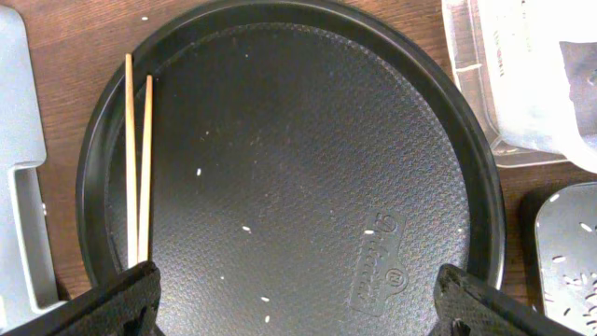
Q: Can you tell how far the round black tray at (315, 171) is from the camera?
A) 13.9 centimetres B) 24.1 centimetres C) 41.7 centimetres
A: B
